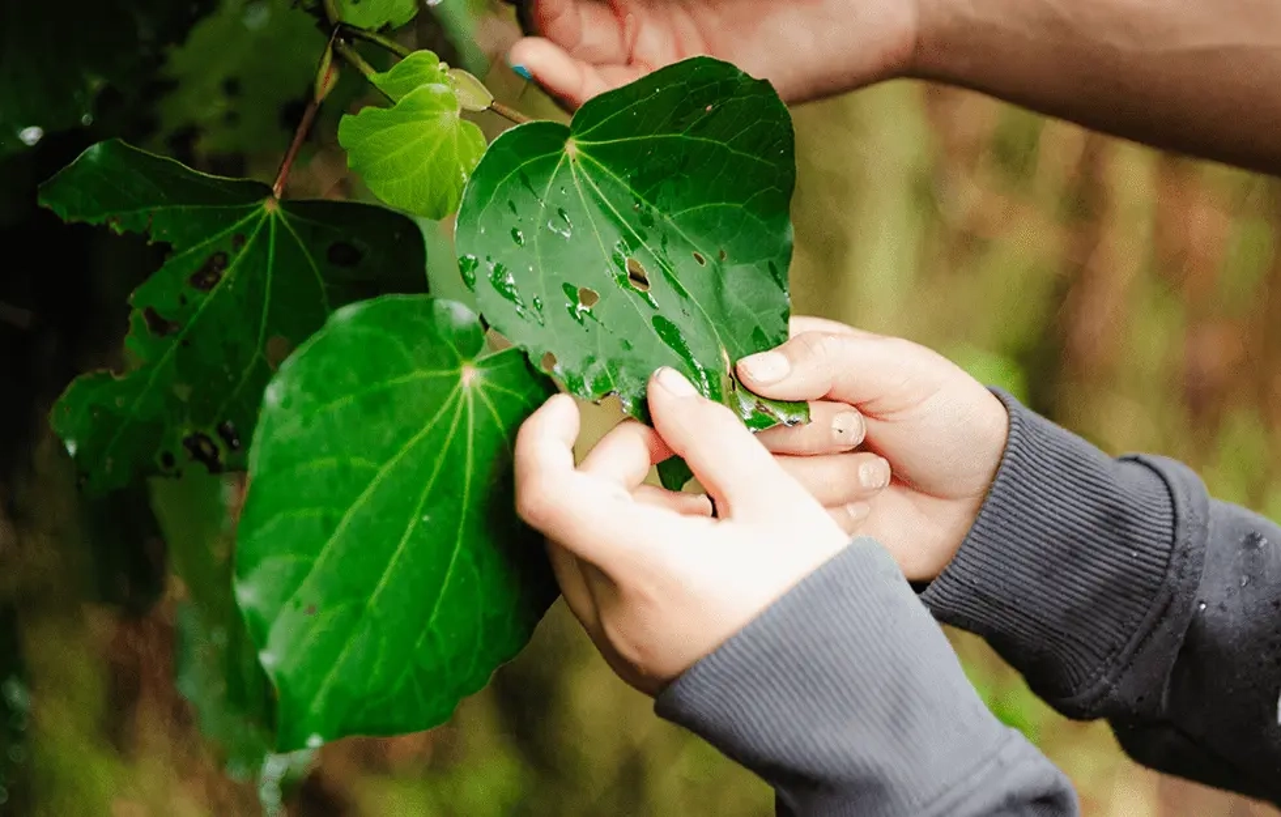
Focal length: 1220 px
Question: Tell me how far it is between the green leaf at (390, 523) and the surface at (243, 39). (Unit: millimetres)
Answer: Around 225 millimetres.

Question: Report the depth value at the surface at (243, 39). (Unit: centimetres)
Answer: Around 50.1 centimetres.

